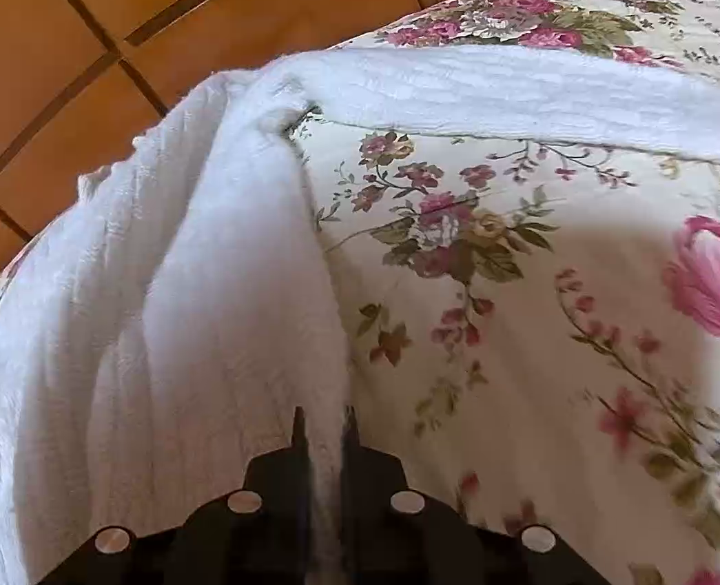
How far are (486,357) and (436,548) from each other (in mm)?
84

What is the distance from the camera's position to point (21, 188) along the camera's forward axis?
54.3 cm

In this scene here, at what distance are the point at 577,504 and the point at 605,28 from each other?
1.171ft

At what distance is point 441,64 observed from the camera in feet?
0.880

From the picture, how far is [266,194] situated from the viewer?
0.752ft

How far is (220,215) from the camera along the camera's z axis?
0.227 m

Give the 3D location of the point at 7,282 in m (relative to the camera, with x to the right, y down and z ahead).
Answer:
(-0.509, -0.022, 0.457)

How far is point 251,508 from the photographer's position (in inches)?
2.86

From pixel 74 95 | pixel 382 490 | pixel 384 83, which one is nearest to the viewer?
pixel 382 490

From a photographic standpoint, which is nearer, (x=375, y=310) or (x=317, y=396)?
(x=317, y=396)

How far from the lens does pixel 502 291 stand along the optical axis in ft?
0.499

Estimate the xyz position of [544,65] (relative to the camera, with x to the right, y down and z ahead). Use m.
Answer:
(0.128, -0.154, 0.237)

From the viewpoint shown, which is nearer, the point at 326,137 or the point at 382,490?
the point at 382,490

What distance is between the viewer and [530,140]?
0.203m

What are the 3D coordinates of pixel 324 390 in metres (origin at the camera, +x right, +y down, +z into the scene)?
(-0.011, 0.031, 0.133)

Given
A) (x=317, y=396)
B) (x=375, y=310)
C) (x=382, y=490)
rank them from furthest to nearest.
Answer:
(x=375, y=310)
(x=317, y=396)
(x=382, y=490)

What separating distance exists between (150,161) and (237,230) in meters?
0.129

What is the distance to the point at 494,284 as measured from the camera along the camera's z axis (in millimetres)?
156

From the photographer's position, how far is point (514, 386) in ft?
0.426

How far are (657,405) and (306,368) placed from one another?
12.0 centimetres

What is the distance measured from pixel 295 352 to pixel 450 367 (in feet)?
0.180

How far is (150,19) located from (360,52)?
1.146 feet

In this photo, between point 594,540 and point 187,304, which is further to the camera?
point 187,304
